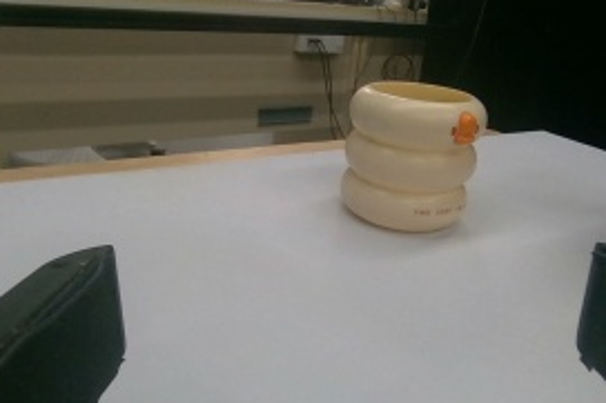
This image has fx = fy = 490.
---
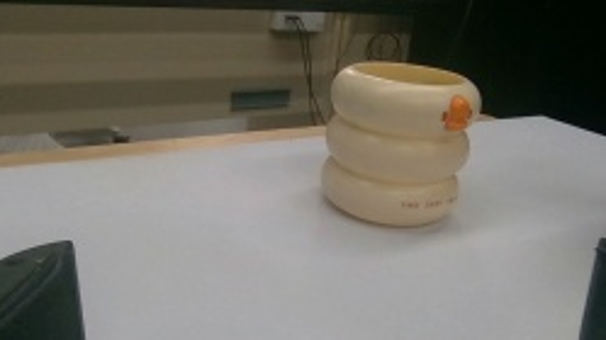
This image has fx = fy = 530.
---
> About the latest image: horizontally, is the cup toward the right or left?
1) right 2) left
1
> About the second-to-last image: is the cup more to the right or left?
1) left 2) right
2
